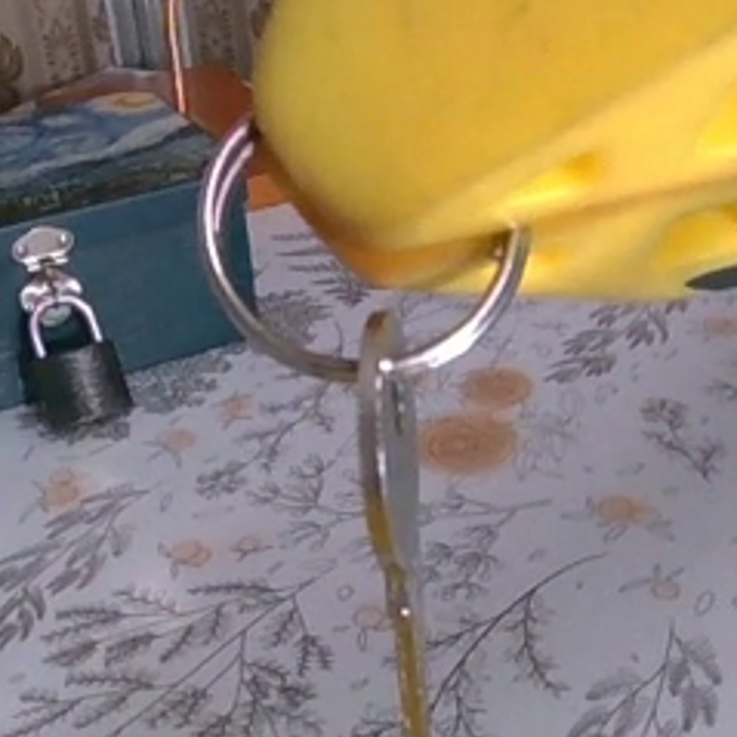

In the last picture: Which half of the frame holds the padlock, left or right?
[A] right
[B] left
B
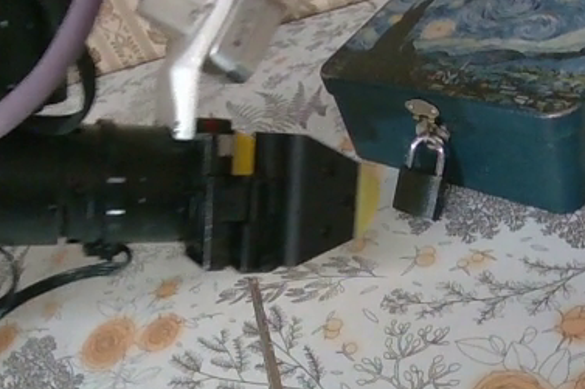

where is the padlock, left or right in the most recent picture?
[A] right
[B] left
A
